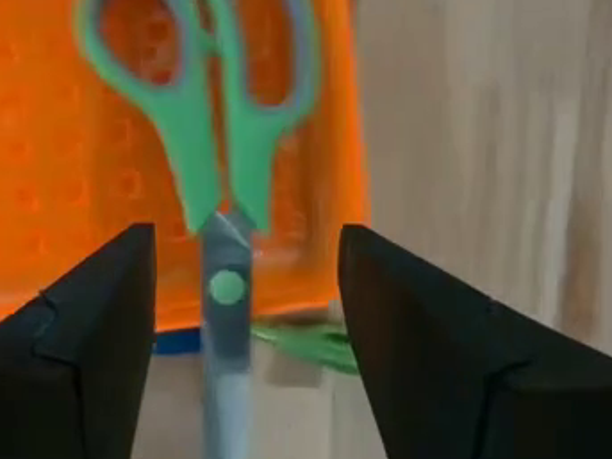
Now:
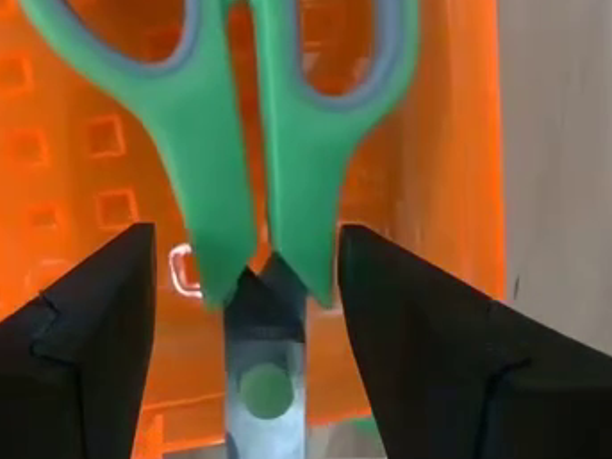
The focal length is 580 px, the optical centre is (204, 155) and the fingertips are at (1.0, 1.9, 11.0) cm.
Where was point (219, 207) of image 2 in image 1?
[196, 170]
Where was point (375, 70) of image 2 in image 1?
[293, 91]
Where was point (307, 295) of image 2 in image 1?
[248, 231]
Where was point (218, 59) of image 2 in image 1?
[198, 84]
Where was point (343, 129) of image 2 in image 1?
[274, 124]
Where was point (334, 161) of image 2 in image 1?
[268, 145]
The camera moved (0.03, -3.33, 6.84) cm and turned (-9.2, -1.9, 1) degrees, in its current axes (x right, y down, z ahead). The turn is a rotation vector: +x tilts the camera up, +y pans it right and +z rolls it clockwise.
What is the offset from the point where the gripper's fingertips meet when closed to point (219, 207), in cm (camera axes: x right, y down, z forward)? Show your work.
Same point in image 1: (196, 170)
Lens distortion: small
With the camera's turn undone = (196, 170) rotated by (9.2, 1.9, -1) degrees = (215, 76)
Shift in y = 76 − 207 = -131 px
Pixels from centre = 76 − 155 = -79 px
Depth = (focal length × move down − pixels from centre × move ahead) / shift = (580 × (-3.33) − (-79) × 6.84) / (-131) = (-1931.4 − (-540.36)) / (-131) = -1391.04 / (-131) = 10.6 cm
Right of the camera = (x − centre x) × depth / focal length = (219 − 204) × 10.6 / 580 = 0.3 cm
Down from the camera = (y − centre y) × depth / focal length = (207 − 155) × 10.6 / 580 = 1.0 cm
From the fingertips = (right, down, depth) − fingertips = (0.3, 1.0, 10.6) − (1.0, 1.9, 11.0) = (-0.7, -0.9, -0.4) cm
Between the fingers? maybe
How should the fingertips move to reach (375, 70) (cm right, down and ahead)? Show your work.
Same point in image 1: (293, 91)
Lens distortion: small
With the camera's turn undone = (293, 91) rotated by (9.2, 1.9, -1) degrees = (314, -8)
Shift in y = -8 − 70 = -78 px
Pixels from centre = -8 − 155 = -163 px
Depth = (focal length × move down − pixels from centre × move ahead) / shift = (580 × (-3.33) − (-163) × 6.84) / (-78) = (-1931.4 − (-1114.92)) / (-78) = -816.48 / (-78) = 10.5 cm
Right of the camera = (x − centre x) × depth / focal length = (375 − 204) × 10.5 / 580 = 3.1 cm
Down from the camera = (y − centre y) × depth / focal length = (70 − 155) × 10.5 / 580 = -1.5 cm
From the fingertips = (right, down, depth) − fingertips = (3.1, -1.5, 10.5) − (1.0, 1.9, 11.0) = (2.1, -3.4, -0.5) cm
Between the fingers? no
